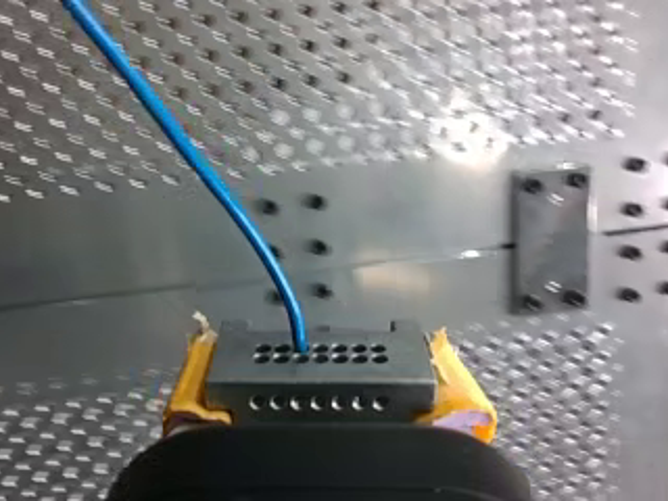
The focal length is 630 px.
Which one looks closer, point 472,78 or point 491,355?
point 472,78

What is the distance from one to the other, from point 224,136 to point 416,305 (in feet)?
0.55

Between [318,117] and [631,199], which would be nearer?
[318,117]

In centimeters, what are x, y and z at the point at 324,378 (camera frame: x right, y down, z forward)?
(-0.2, 2.3, 11.1)

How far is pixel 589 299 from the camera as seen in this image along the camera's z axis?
44.0 centimetres

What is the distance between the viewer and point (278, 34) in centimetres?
37.6

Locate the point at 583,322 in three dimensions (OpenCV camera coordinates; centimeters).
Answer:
(17.3, 5.0, 44.5)

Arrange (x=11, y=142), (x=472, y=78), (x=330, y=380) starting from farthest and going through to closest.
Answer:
(x=472, y=78) → (x=11, y=142) → (x=330, y=380)

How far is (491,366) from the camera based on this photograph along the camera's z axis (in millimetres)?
442

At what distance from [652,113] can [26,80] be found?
15.26 inches

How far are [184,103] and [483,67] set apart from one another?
0.604 feet

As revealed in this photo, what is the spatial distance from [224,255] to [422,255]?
130mm

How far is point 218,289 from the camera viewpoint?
15.84 inches

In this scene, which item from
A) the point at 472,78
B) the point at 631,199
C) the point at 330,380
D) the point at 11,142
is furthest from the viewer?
the point at 631,199

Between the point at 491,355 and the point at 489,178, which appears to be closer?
the point at 489,178

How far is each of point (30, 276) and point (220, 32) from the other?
0.19 m

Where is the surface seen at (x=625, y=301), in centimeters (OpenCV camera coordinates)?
(20.1, 3.6, 44.6)

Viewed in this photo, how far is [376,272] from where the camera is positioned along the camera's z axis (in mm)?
415

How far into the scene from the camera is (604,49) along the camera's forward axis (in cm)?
40.6

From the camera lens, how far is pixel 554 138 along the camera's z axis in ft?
1.36

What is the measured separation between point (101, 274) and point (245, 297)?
9.1 centimetres

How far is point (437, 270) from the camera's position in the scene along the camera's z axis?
0.42 meters

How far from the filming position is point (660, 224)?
437mm
